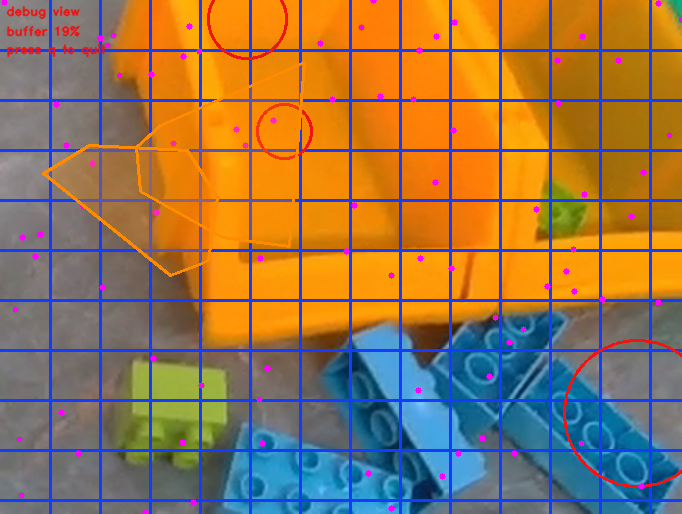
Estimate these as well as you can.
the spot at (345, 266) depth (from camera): 34.1 centimeters
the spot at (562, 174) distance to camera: 48.2 centimeters
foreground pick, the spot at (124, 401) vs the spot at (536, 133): the spot at (124, 401)
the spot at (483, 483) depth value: 36.7 centimeters
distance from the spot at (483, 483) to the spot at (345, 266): 10.0 centimeters
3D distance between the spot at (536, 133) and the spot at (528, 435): 11.3 centimeters
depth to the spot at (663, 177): 44.9 centimeters
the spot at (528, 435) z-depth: 36.9 centimeters
